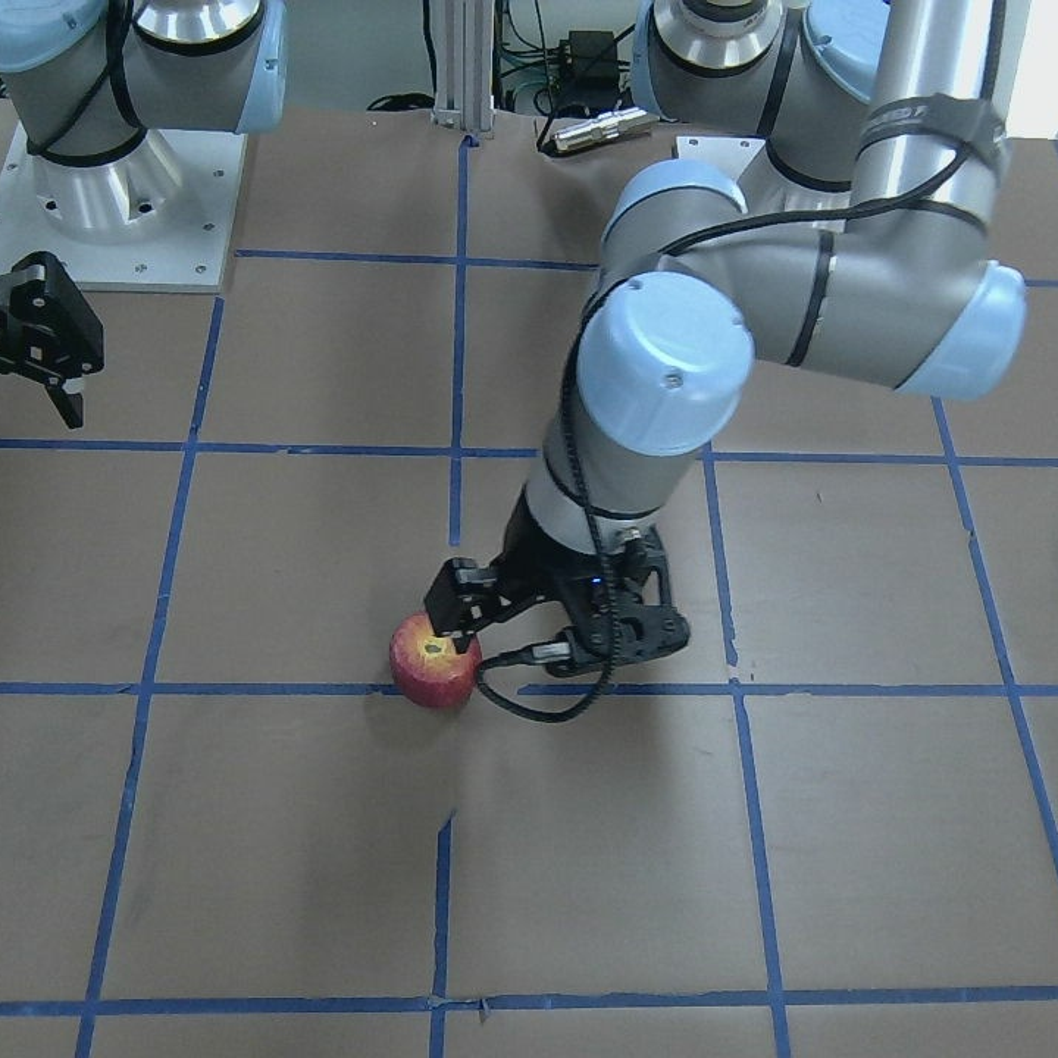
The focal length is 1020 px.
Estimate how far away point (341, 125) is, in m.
1.185
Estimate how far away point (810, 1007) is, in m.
0.745
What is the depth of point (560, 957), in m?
0.754
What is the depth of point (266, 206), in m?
1.119
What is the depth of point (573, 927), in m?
0.766
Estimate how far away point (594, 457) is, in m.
0.505
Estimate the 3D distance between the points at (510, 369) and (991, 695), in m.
0.532
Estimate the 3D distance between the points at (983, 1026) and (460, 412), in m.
0.667
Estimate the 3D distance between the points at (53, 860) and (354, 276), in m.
0.624
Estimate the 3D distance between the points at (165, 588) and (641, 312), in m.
0.585
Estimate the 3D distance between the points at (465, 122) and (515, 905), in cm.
86.4
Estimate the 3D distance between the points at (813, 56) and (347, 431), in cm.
55.0
